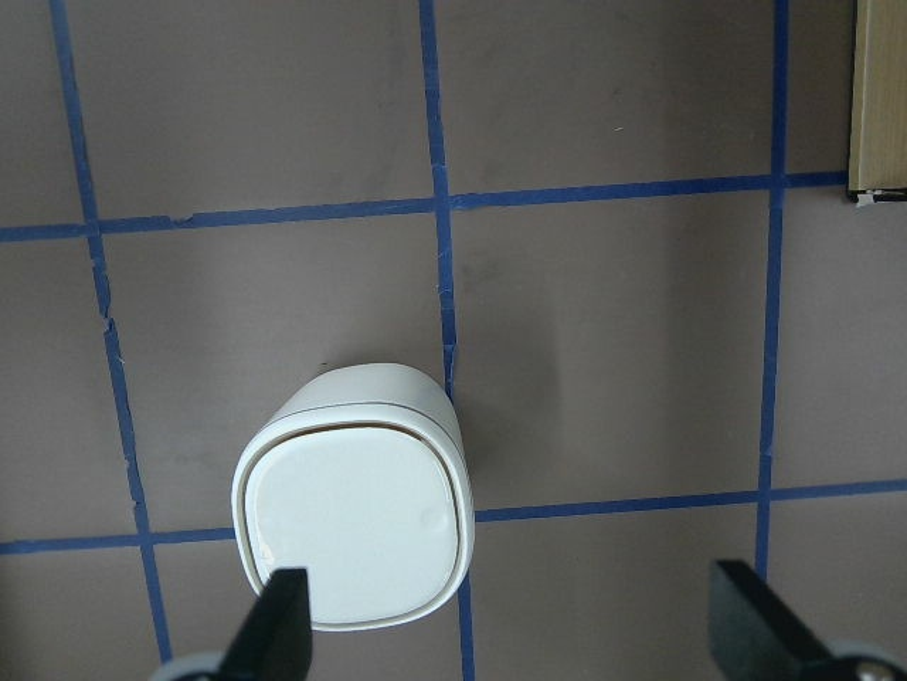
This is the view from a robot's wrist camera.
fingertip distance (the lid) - 0.20 meters
